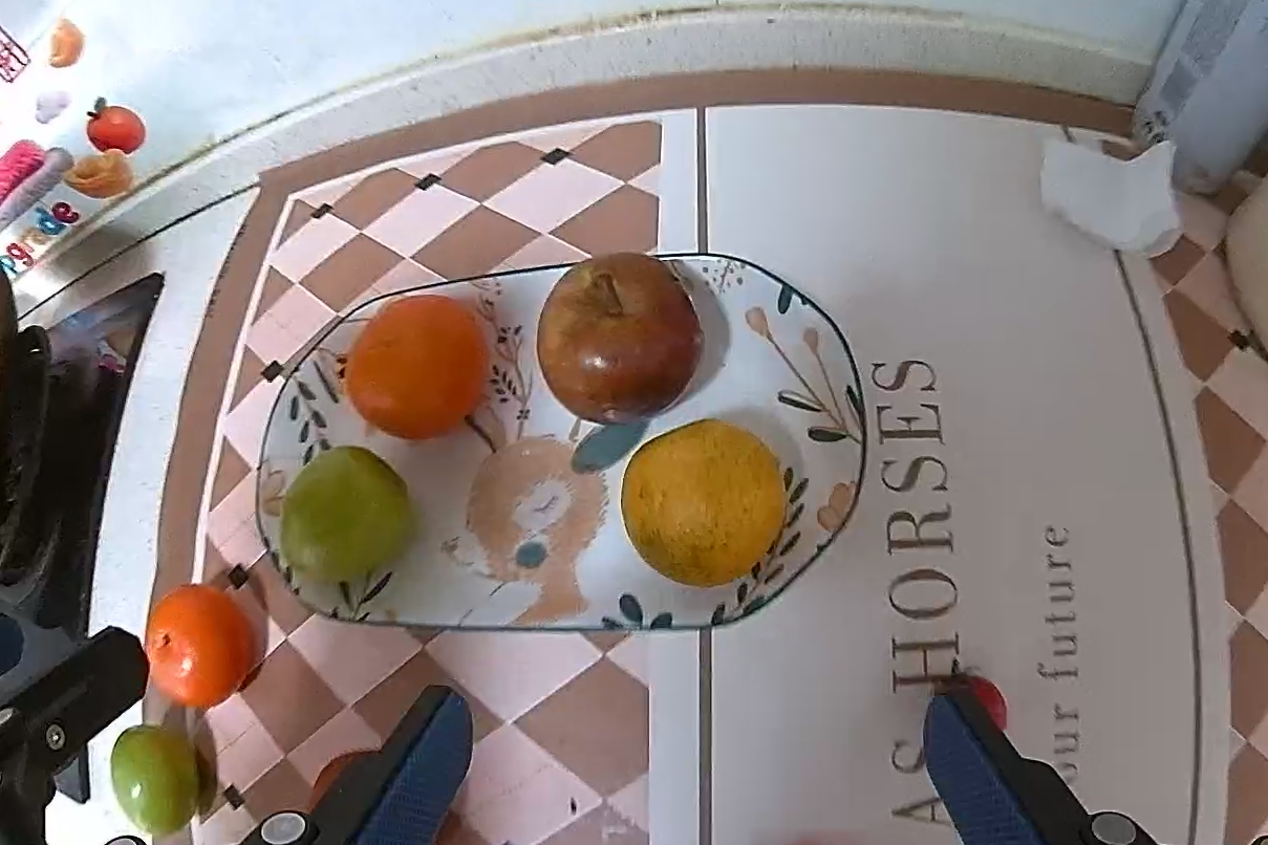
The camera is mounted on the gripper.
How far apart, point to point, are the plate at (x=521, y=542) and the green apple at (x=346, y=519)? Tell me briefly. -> Roughly 0.074 meters.
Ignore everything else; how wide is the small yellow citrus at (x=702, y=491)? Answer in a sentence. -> I'd say 0.054 meters.
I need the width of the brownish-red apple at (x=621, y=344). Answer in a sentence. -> I'd estimate 0.060 meters.
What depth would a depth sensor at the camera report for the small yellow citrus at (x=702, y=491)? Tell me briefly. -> Depth: 0.206 meters.
